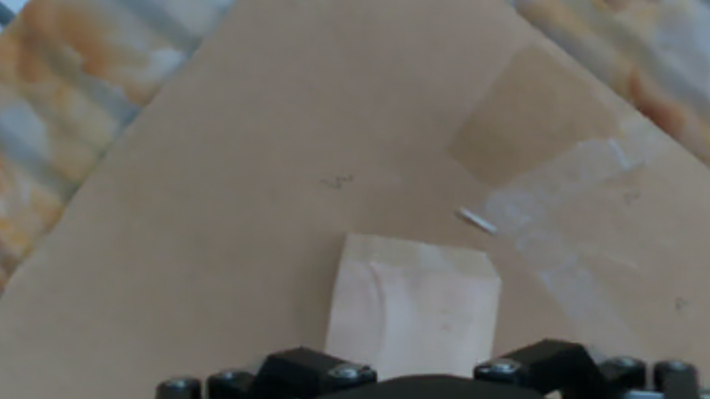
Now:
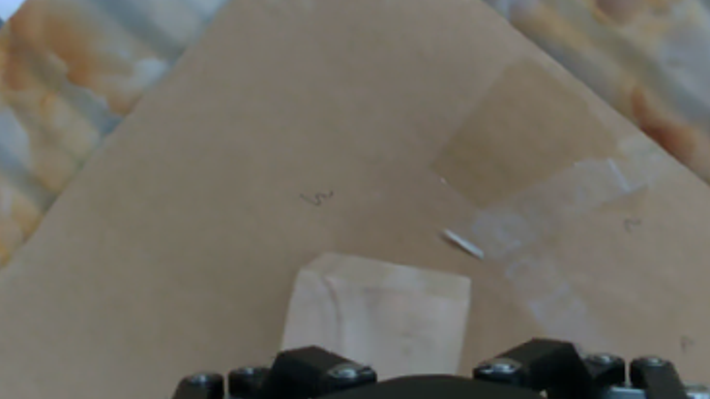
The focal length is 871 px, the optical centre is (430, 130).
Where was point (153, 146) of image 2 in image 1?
[174, 135]
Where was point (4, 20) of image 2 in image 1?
[15, 12]
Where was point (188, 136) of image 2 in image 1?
[209, 125]
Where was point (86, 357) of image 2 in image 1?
[114, 341]
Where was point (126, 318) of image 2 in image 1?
[154, 302]
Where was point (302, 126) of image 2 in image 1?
[321, 113]
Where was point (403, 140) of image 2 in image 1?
[418, 124]
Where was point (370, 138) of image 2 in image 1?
[386, 123]
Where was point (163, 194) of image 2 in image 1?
[186, 182]
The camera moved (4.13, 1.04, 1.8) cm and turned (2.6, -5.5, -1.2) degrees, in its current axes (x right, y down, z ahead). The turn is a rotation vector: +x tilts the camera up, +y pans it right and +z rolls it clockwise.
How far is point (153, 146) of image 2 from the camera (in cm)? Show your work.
Same point in image 1: (174, 135)
Lens distortion: small
With the camera's turn undone = (174, 135) rotated by (-2.6, 5.5, 1.2) degrees = (262, 170)
Disparity in x = 262 - 153 = 109 px
Pixels from centre = 262 - 430 = -168 px
Depth = (focal length * move right - pixels from centre * move ahead) / disparity = (871 * 4.13 - (-168) * 1.8) / 109 = (3597.23 - (-302.4)) / 109 = 3899.63 / 109 = 35.8 cm
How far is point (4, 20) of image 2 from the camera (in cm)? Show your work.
Same point in image 1: (15, 12)
Lens distortion: small
With the camera's turn undone = (15, 12) rotated by (-2.6, 5.5, 1.2) degrees = (117, 48)
Disparity in x = 117 - 4 = 113 px
Pixels from centre = 117 - 430 = -313 px
Depth = (focal length * move right - pixels from centre * move ahead) / disparity = (871 * 4.13 - (-313) * 1.8) / 113 = (3597.23 - (-563.4)) / 113 = 4160.63 / 113 = 36.8 cm
